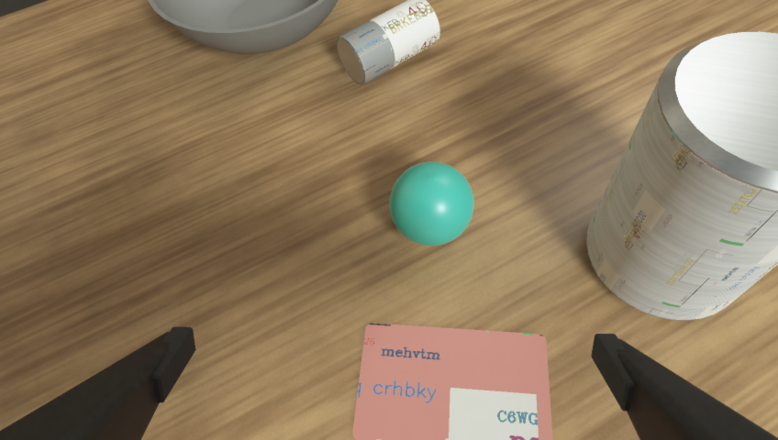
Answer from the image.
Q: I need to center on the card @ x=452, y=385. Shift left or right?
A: right
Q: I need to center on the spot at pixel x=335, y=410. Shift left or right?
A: left
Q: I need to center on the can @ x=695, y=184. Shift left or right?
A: right
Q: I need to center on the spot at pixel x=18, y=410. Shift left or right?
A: left
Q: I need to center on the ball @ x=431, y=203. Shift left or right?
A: right
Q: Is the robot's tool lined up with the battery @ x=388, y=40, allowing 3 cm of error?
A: nope
